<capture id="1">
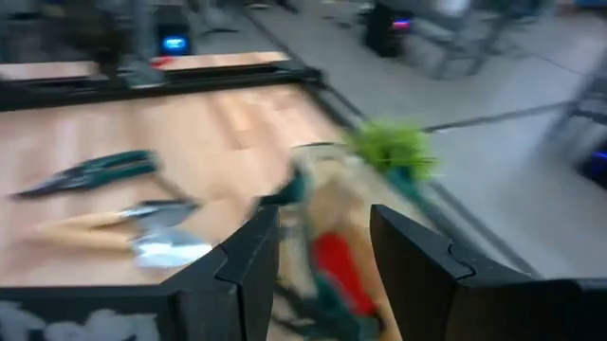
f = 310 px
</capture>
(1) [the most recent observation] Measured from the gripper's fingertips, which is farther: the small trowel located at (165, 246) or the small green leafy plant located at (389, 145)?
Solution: the small trowel
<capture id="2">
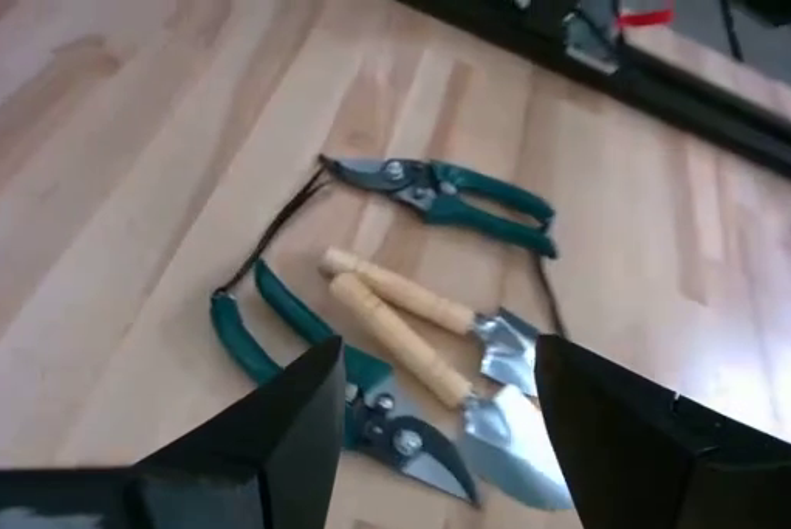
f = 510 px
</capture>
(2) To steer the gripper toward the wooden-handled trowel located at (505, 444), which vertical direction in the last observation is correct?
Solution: down
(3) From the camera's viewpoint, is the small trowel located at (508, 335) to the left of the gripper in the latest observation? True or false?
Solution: false
